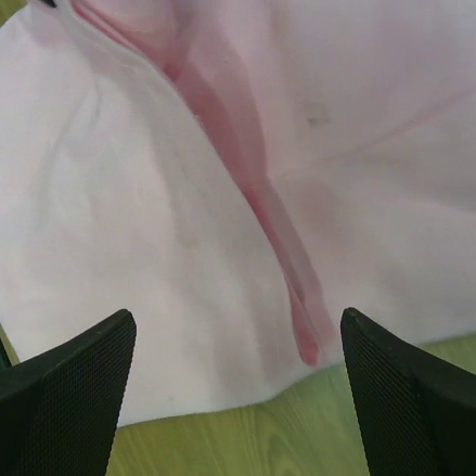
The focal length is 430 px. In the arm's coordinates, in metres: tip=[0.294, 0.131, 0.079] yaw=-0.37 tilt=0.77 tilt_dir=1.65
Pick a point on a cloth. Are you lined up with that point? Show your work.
Cloth: at (231, 170)
Going straight down, the gripper lands at: (292, 279)
Offset right in the image ~ -0.031 m
Offset up in the image ~ 0.051 m
Image right, in the arm's axes = (cos(yaw), sin(yaw)) = (cos(-0.37), sin(-0.37)) = (0.932, -0.362)
Image up, in the arm's axes = (-sin(yaw), cos(yaw)) = (0.362, 0.932)
Move = offset right * image right + offset up * image up = -0.031 * (0.932, -0.362) + 0.051 * (0.362, 0.932) = (-0.010, 0.059) m
Goal = tip + move = (0.294, 0.131) + (-0.010, 0.059) = (0.284, 0.190) m
Length of the move = sqrt((-0.010)**2 + 0.059**2) = 0.060 m
Lined up (within 0.02 m)? 0.060 >= 0.02, so no
